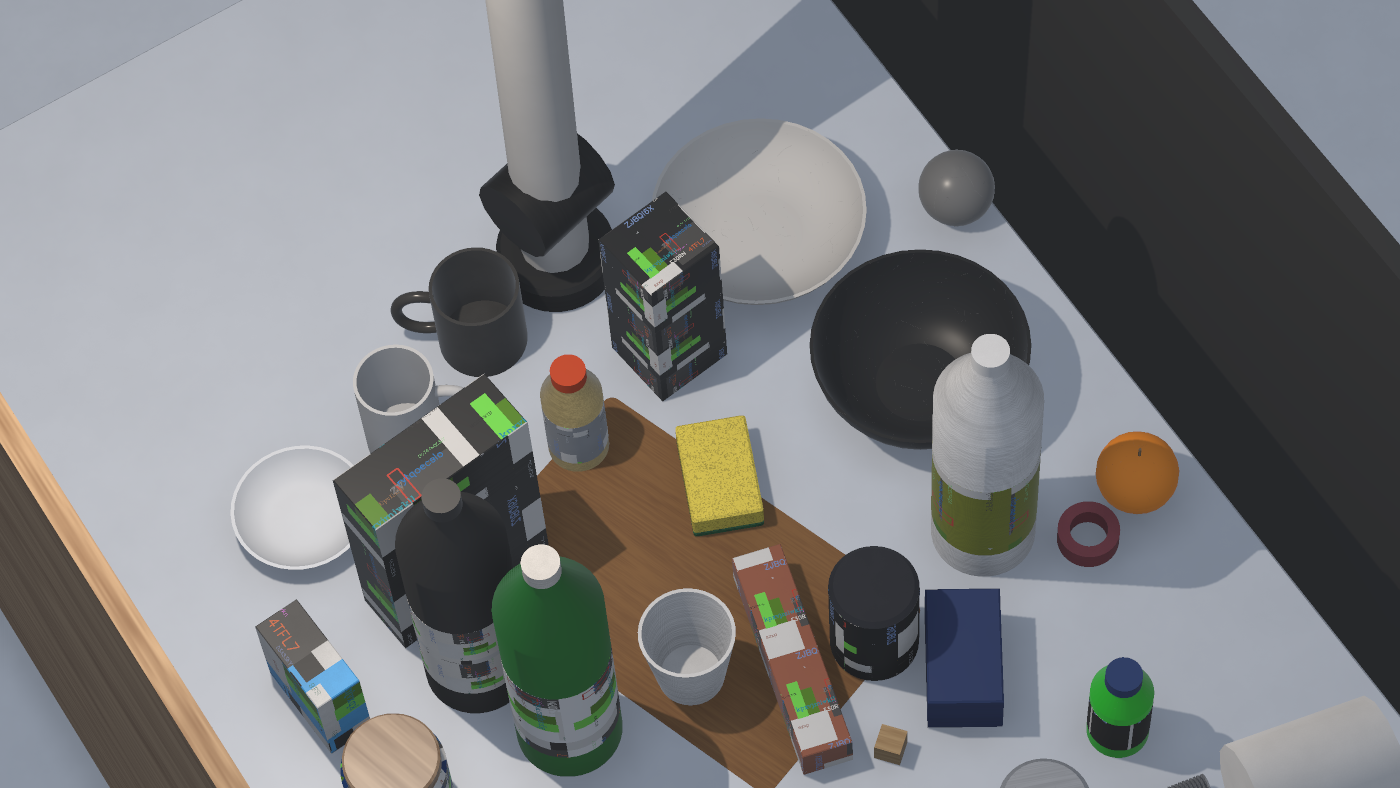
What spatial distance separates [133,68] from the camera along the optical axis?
3659mm

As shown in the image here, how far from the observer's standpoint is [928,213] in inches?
138.65

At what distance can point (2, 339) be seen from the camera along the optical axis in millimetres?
3530

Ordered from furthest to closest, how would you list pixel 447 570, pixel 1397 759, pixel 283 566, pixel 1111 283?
pixel 1111 283, pixel 283 566, pixel 447 570, pixel 1397 759

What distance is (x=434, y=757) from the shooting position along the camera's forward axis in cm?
322.0

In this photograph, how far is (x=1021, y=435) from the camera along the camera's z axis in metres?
3.177

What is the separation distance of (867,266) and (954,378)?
300mm

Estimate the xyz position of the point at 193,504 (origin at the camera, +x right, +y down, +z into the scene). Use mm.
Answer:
(-432, 94, 3445)

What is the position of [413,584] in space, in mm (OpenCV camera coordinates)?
(-224, 149, 3151)

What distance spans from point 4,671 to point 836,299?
116.0 cm

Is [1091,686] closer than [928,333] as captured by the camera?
Yes

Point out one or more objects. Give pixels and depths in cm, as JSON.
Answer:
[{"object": "mug", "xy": [472, 312], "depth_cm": 351.8}, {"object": "bottle", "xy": [558, 663], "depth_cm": 311.6}]

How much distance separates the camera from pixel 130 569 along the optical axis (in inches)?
134.57

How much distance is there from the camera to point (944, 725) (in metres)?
3.312

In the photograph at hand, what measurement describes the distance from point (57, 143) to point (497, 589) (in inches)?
29.50

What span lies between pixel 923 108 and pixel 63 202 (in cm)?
96.1

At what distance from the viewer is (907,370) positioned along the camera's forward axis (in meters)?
3.473

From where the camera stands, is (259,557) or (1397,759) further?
(259,557)
